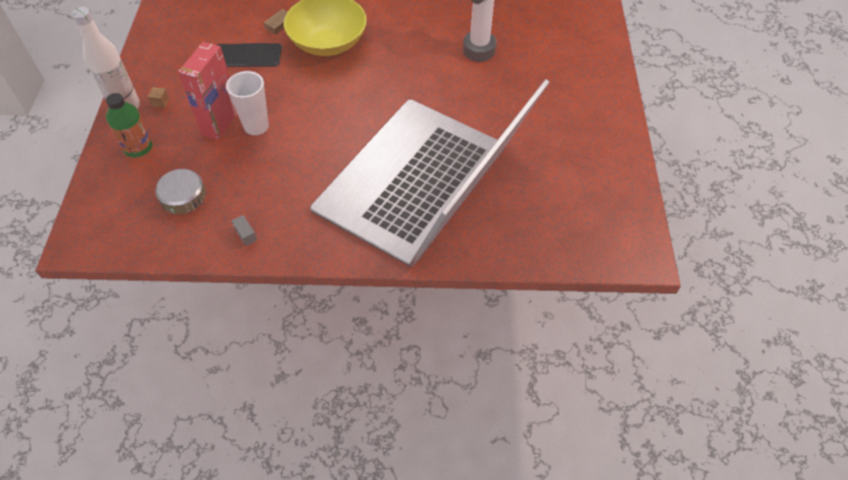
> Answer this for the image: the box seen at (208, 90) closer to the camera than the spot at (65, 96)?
Yes.
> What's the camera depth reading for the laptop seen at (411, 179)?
Approx. 1.33 m.
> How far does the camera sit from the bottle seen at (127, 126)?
Approx. 1.31 m.
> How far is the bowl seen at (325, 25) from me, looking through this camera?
Approx. 1.59 m.
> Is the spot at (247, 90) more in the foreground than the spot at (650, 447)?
Yes.
